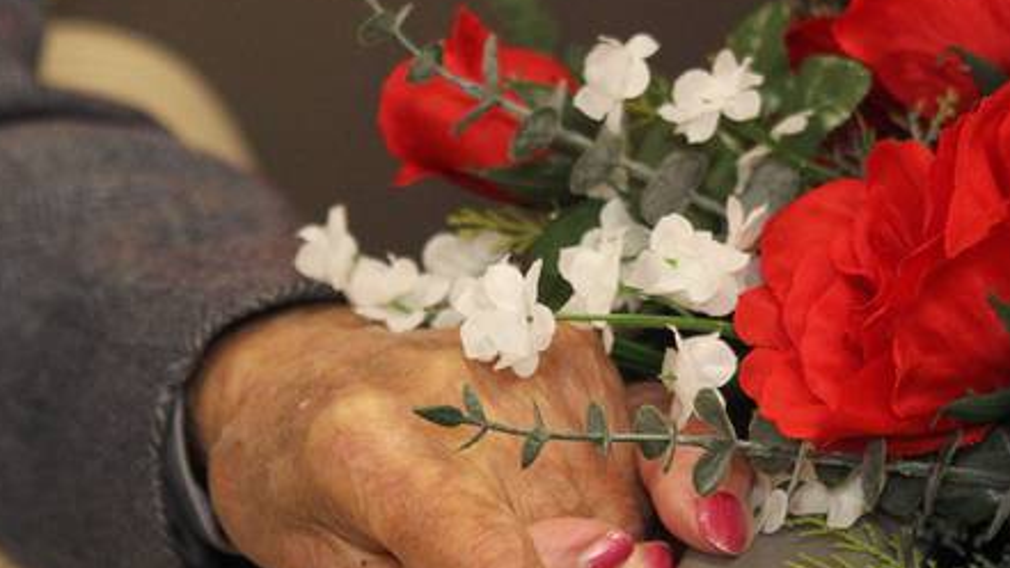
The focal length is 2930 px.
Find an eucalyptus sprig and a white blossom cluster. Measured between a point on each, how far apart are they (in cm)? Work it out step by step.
Eucalyptus sprig: at (720, 445), depth: about 64.6 cm
White blossom cluster: at (516, 303), depth: about 66.4 cm
Offset in the image plane: about 5.6 cm
Depth offset = 66.4 - 64.6 = 1.8 cm
Straight-line distance = sqrt(offset in the image plane^2 + depth offset^2) = sqrt(5.6^2 + 1.8^2) = 5.9 cm
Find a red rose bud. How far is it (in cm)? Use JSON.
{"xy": [914, 275], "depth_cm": 62.1}
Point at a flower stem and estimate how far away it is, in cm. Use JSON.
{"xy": [454, 79], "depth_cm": 69.2}
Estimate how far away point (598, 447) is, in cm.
69.2
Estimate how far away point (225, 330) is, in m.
0.80
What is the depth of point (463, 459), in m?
0.68
